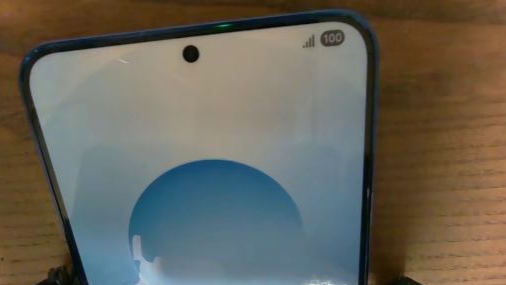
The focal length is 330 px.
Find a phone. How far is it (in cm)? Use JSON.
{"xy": [202, 121], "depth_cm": 7.1}
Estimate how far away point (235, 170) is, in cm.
7.5
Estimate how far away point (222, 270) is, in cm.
8.4
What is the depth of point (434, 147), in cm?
8.1
